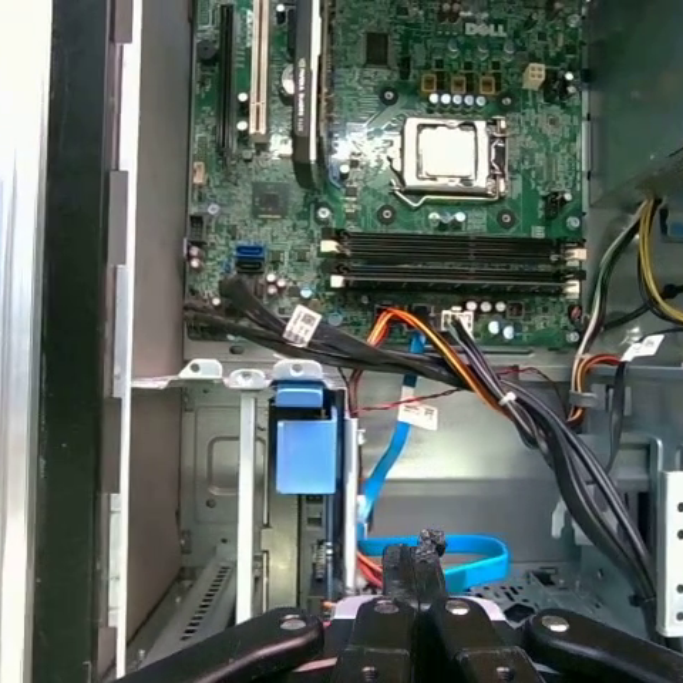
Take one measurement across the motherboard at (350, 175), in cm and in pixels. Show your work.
Actual size ≈ 24.1 cm
Edge pixels: (191, 175), (581, 175)
Size in pixels = 581 − 191 = 390 px
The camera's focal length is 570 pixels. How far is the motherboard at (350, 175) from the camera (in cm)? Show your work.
Distance = focal length × actual size ÷ size in pixels = 570 × 24.1 ÷ 390 = 35.2 cm
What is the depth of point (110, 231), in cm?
18.5
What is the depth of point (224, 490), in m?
0.348
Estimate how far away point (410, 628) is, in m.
0.107
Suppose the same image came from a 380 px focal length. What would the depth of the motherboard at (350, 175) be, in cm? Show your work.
Distance = focal length × actual size ÷ size in pixels = 380 × 24.1 ÷ 390 = 23.5 cm
